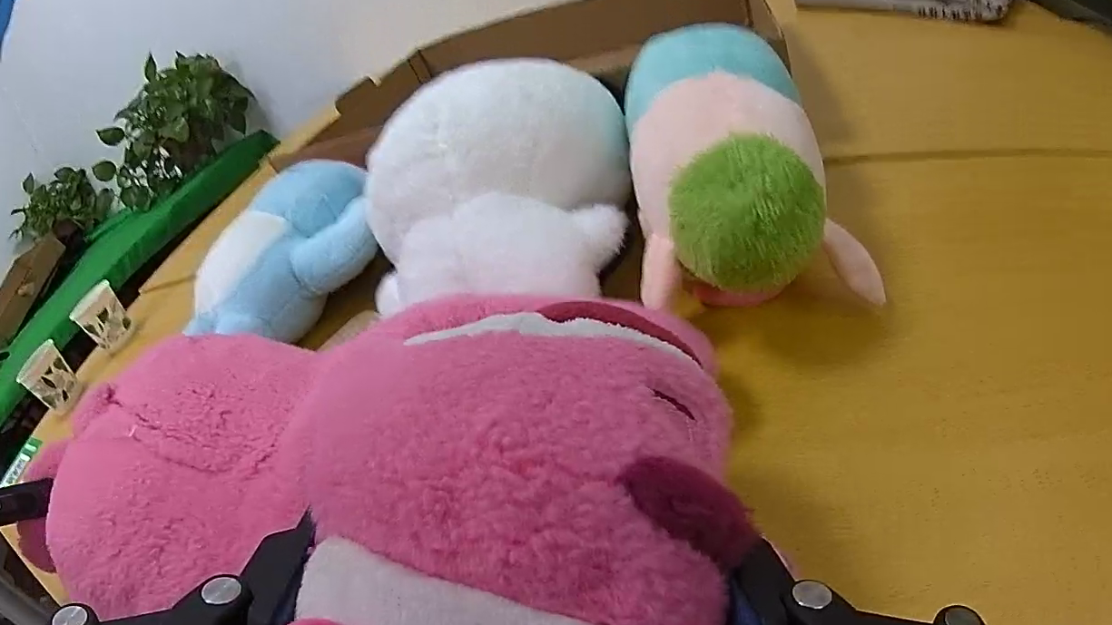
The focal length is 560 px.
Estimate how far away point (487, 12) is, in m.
1.015
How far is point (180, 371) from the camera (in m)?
0.186
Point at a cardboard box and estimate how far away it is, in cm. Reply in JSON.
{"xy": [602, 32], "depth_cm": 59.4}
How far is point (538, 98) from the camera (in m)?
0.263
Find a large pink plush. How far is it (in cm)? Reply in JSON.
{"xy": [506, 470], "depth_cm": 8.2}
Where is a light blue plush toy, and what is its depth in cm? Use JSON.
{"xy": [270, 274], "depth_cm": 33.2}
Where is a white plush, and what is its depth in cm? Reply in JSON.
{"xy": [501, 241], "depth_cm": 25.4}
